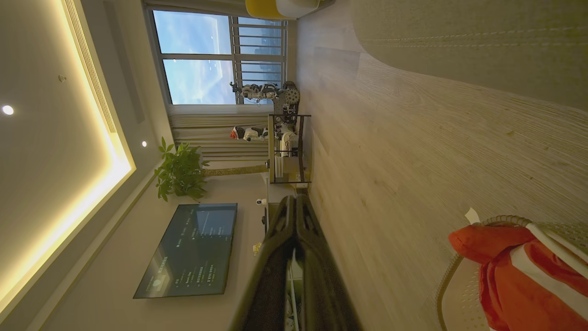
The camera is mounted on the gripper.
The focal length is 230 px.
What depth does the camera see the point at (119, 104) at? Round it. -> Approximately 317 centimetres.
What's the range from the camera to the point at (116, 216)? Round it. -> Approximately 294 centimetres.
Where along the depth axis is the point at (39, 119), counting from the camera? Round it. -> Approximately 222 centimetres.
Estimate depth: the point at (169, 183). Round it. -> Approximately 345 centimetres.
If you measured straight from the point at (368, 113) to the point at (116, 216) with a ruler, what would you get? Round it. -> Approximately 334 centimetres.
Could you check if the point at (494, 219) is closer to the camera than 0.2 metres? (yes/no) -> No.
